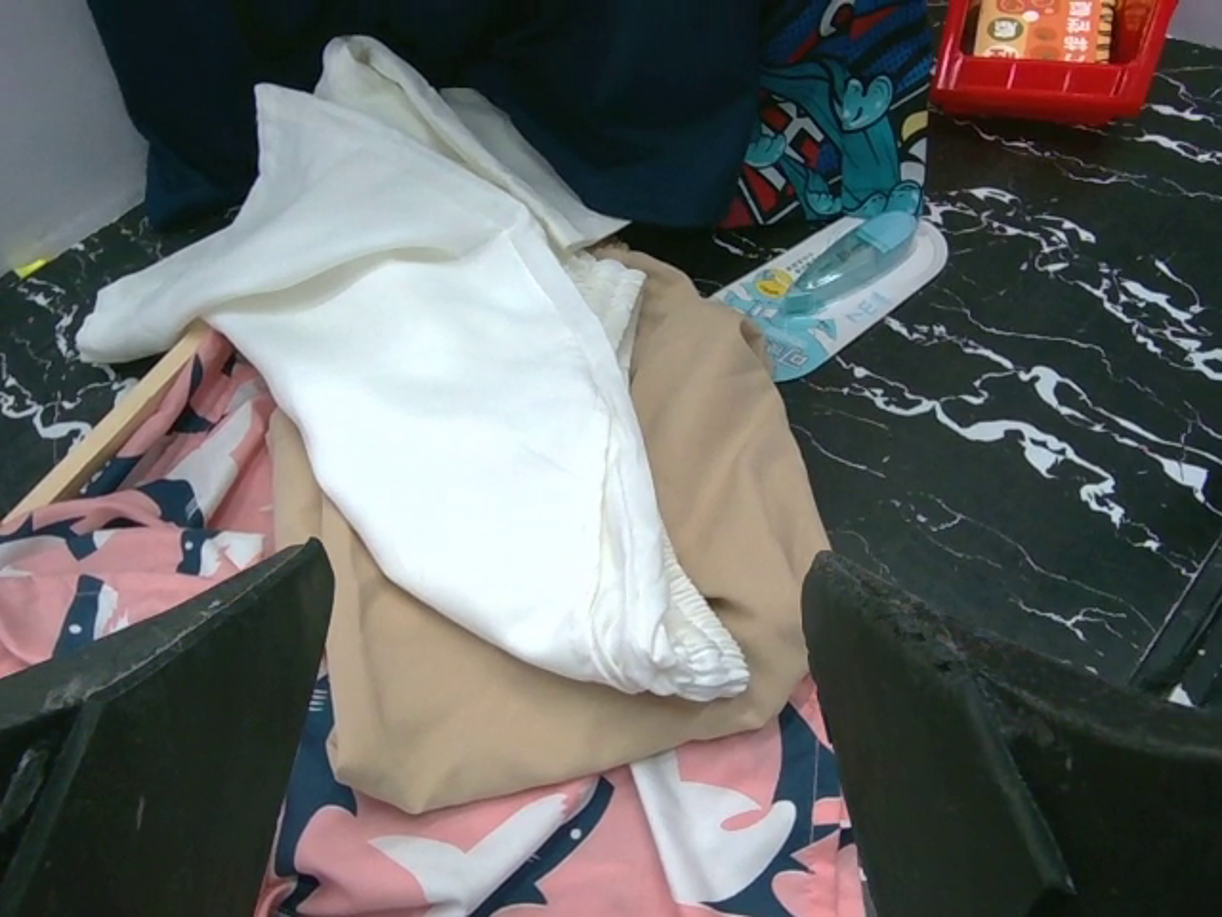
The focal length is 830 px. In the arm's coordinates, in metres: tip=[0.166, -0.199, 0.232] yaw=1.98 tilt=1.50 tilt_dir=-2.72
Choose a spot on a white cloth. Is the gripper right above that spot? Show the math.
White cloth: at (382, 285)
Going straight down, the gripper lands at: (637, 827)
Gap right in the image ≈ -0.119 m
Gap up in the image ≈ 0.258 m
Image right, in the arm's axes = (cos(yaw), sin(yaw)) = (cos(1.98), sin(1.98)) = (-0.398, 0.917)
Image up, in the arm's axes = (-sin(yaw), cos(yaw)) = (-0.917, -0.398)
Move = gap right × image right + gap up × image up = -0.119 × (-0.398, 0.917) + 0.258 × (-0.917, -0.398) = (-0.189, -0.212) m
New position = tip + move = (0.166, -0.199) + (-0.189, -0.212) = (-0.023, -0.411) m
Length of the move = √((-0.189)² + (-0.212)²) = 0.284 m
Lined up (within 0.02 m)? 0.284 ≥ 0.02, so no
